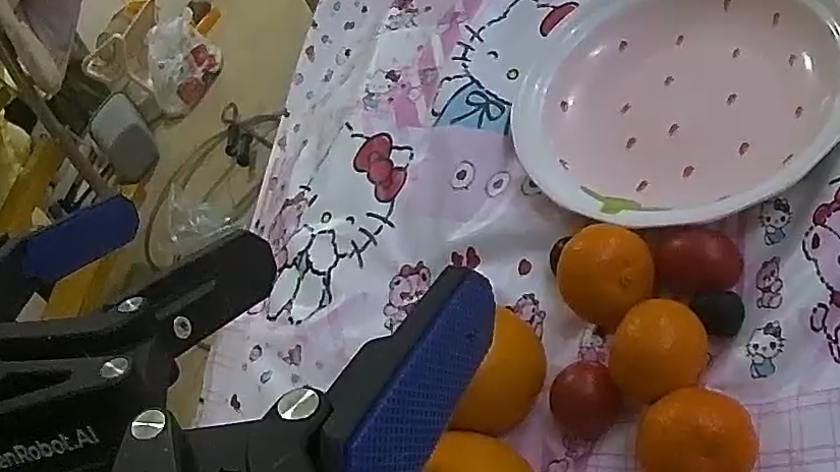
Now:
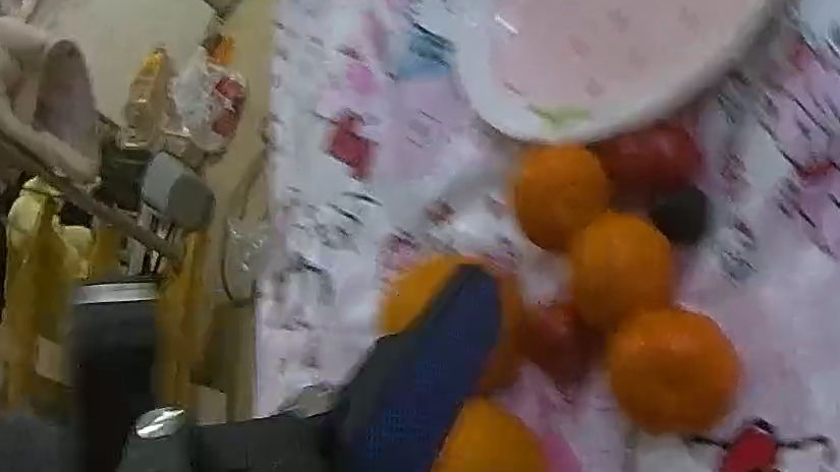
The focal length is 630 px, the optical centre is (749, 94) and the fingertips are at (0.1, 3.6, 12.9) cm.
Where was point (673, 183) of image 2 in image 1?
[714, 283]
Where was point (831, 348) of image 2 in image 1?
[838, 445]
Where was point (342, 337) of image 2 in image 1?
[336, 344]
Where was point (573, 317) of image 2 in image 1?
[603, 382]
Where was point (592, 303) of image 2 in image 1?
[627, 372]
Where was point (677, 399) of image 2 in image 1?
[710, 466]
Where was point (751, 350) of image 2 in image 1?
[765, 438]
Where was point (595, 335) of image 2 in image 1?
[620, 401]
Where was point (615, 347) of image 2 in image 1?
[647, 414]
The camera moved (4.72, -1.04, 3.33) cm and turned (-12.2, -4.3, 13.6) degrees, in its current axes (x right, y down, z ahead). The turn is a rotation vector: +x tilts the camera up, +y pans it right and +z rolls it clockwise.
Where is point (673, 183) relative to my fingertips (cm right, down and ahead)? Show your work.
In image 1: (714, 283)
Lens distortion: small
With the camera's turn undone = (714, 283) rotated by (12.2, 4.3, -13.6) degrees = (790, 142)
Disparity in x = 790 - 673 = 117 px
Pixels from centre = 790 - 749 = 41 px
Depth = (focal length * move right - pixels from centre * move ahead) / disparity = (630 * 4.72 - 41 * 3.33) / 117 = (2973.6 - 136.53) / 117 = 2837.07 / 117 = 24.2 cm
Right of the camera = (x - centre x) * depth / focal length = (673 - 749) * 24.2 / 630 = -2.9 cm
Down from the camera = (y - centre y) * depth / focal length = (183 - 94) * 24.2 / 630 = 3.4 cm
Offset = (right, down, depth) - fingertips = (-2.9, 3.4, 24.2) - (0.1, 3.6, 12.9) = (-3.0, -0.2, 11.3) cm
If I closed now, would that point be between the fingertips? no
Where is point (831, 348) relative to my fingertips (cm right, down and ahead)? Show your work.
In image 1: (838, 445)
Lens distortion: too large to triangulate
Depth by eye: about 19.0 cm
Right of the camera: about 2.7 cm
Down from the camera: about 8.2 cm
Offset = (right, down, depth) - fingertips = (2.7, 8.2, 19.0) - (0.1, 3.6, 12.9) = (2.6, 4.6, 6.1) cm
If I closed now, would that point be between the fingertips? no
